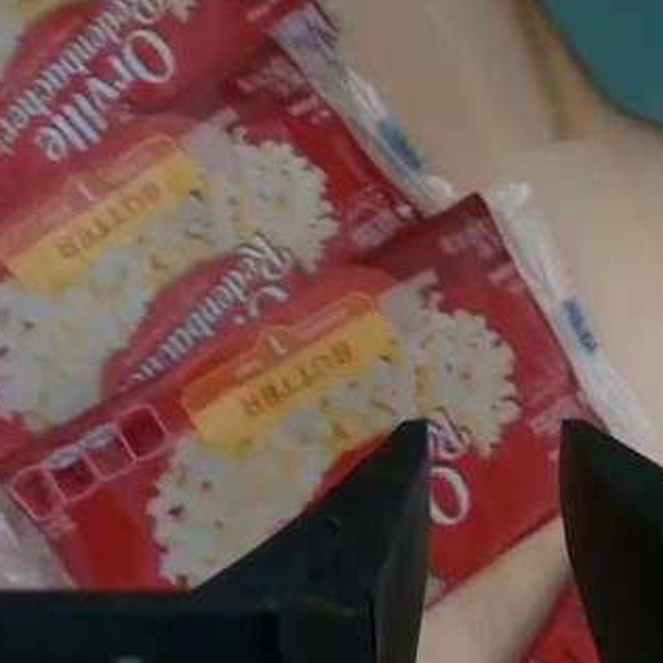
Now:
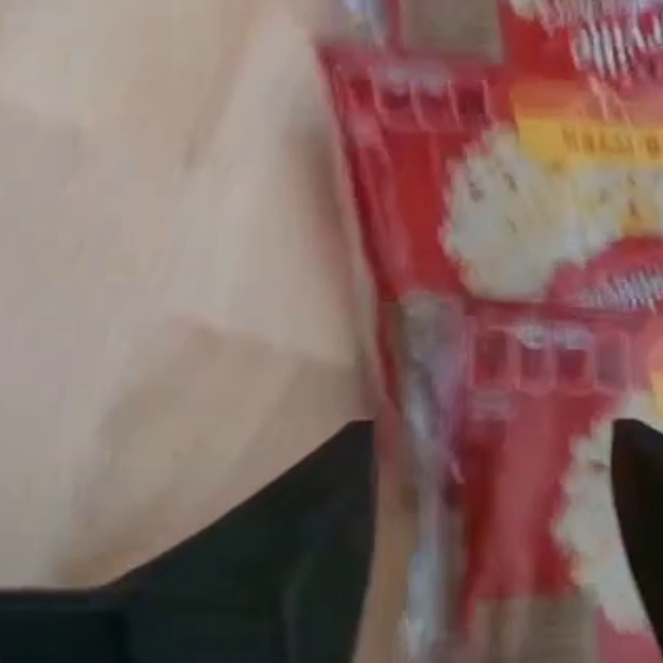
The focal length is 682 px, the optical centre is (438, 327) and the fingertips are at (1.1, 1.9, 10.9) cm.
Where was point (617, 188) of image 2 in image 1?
[133, 255]
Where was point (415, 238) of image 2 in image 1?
out of view
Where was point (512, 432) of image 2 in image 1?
[83, 532]
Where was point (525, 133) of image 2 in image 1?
[21, 273]
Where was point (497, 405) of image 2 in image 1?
[60, 521]
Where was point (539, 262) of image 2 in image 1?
[85, 370]
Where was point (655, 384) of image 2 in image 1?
[198, 422]
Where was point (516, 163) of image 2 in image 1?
[24, 304]
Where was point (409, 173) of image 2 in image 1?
out of view
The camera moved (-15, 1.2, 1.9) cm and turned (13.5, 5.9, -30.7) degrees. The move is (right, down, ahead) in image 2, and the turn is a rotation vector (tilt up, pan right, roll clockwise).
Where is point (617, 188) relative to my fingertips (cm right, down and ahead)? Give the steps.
Match in image 1: (133, 255)
Lens distortion: small
Without the rotation = (133, 255) rotated by (-13.5, -5.9, 30.7) degrees = (97, 241)
Shift in x = 97 − 617 = -520 px
Pixels from centre = 97 − 438 = -341 px
Depth = (focal length × move right − pixels from centre × move ahead) / shift = (682 × (-15) − (-341) × 1.9) / (-520) = (-10230 − (-647.9)) / (-520) = -9582.1 / (-520) = 18.4 cm
Right of the camera = (x − centre x) × depth / focal length = (617 − 438) × 18.4 / 682 = 4.8 cm
Down from the camera = (y − centre y) × depth / focal length = (188 − 327) × 18.4 / 682 = -3.8 cm
From the fingertips = (right, down, depth) − fingertips = (4.8, -3.8, 18.4) − (1.1, 1.9, 10.9) = (3.7, -5.7, 7.5) cm
Would the fingertips close on that exact spot? no
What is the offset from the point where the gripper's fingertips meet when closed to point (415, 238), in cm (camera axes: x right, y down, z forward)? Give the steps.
Match in image 1: out of view, so can't triangulate
Estimated depth ≈ 15.1 cm
Right of the camera = (x − centre x) × depth / focal length = (415 − 438) × 15.1 / 682 = -0.5 cm
Down from the camera = (y − centre y) × depth / focal length = (238 − 327) × 15.1 / 682 = -2.0 cm
From the fingertips = (right, down, depth) − fingertips = (-0.5, -2.0, 15.1) − (1.1, 1.9, 10.9) = (-1.6, -3.9, 4.2) cm
Would the fingertips close on that exact spot? no
